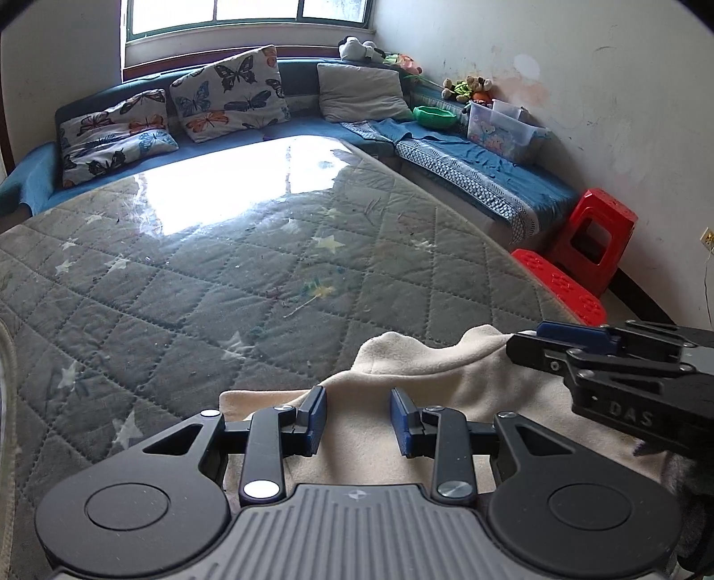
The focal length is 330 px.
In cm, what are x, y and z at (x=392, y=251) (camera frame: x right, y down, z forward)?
(3.0, -5.4, 28.5)

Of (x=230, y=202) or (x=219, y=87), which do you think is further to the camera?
(x=219, y=87)

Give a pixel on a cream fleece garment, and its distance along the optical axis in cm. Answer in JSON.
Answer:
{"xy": [415, 370], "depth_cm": 17.2}

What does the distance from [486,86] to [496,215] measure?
1121 mm

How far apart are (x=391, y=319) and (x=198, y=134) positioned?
5.342ft

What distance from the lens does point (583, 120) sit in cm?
123.7

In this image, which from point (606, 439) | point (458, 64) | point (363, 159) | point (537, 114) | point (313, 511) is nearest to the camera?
point (313, 511)

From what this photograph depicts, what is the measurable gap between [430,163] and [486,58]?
1064 millimetres

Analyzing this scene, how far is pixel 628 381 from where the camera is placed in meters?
0.103

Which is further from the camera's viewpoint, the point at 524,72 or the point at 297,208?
the point at 524,72

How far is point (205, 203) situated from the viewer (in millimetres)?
310

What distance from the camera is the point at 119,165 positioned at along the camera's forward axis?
1.057 meters

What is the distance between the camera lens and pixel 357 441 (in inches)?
5.71

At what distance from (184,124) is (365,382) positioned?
1.782m

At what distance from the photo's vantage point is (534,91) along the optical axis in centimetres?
139.1

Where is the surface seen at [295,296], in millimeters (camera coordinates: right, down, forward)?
(-45, -12, 234)

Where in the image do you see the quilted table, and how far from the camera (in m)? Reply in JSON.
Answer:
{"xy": [223, 277], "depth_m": 0.238}

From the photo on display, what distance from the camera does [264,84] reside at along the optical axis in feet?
4.672

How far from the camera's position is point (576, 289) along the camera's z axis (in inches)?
24.78
